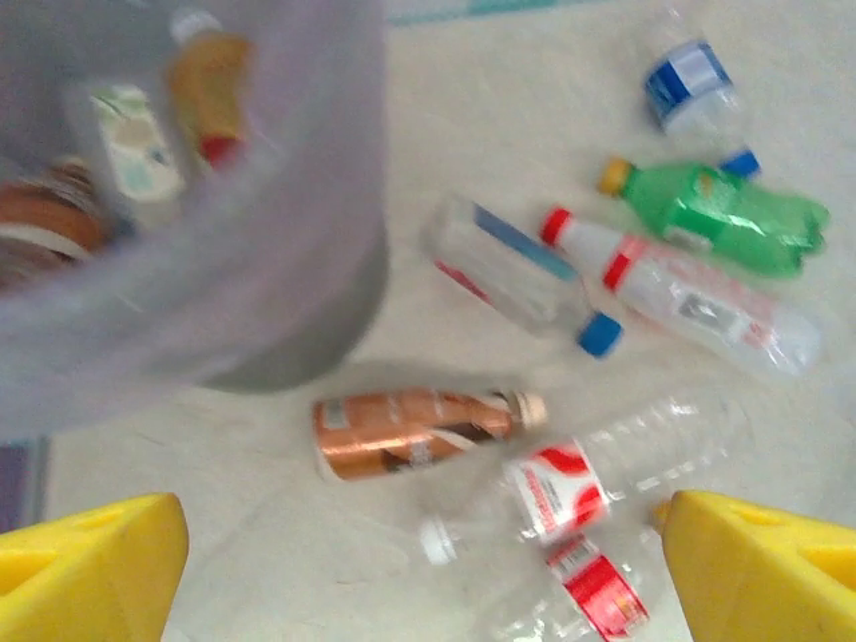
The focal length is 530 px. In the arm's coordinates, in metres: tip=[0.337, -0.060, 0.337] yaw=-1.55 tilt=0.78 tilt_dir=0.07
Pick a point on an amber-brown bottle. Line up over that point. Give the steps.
Amber-brown bottle: at (415, 430)
Going straight down, the gripper lands at: (446, 503)
Error right in the image ≈ -0.019 m
Error up in the image ≈ 0.047 m
Image right, in the arm's axes = (cos(yaw), sin(yaw)) = (cos(-1.55), sin(-1.55)) = (0.021, -1.000)
Image up, in the arm's axes = (-sin(yaw), cos(yaw)) = (1.000, 0.021)
Move = error right · image right + error up · image up = -0.019 · (0.021, -1.000) + 0.047 · (1.000, 0.021) = (0.047, 0.020) m
Goal = tip + move = (0.337, -0.060) + (0.047, 0.020) = (0.384, -0.040) m
Length of the move = √(0.047² + 0.020²) = 0.051 m
Lined up before moving (within 0.02 m)? 0.051 ≥ 0.02, so no
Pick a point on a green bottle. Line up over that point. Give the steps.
Green bottle: at (722, 214)
Going straight down, the gripper lands at: (446, 503)
Error right in the image ≈ 0.205 m
Error up in the image ≈ 0.194 m
Image right, in the arm's axes = (cos(yaw), sin(yaw)) = (cos(-1.55), sin(-1.55)) = (0.021, -1.000)
Image up, in the arm's axes = (-sin(yaw), cos(yaw)) = (1.000, 0.021)
Move = error right · image right + error up · image up = 0.205 · (0.021, -1.000) + 0.194 · (1.000, 0.021) = (0.198, -0.201) m
Goal = tip + move = (0.337, -0.060) + (0.198, -0.201) = (0.535, -0.261) m
Length of the move = √(0.198² + (-0.201)²) = 0.282 m
Lined up before moving (within 0.02 m)? 0.282 ≥ 0.02, so no
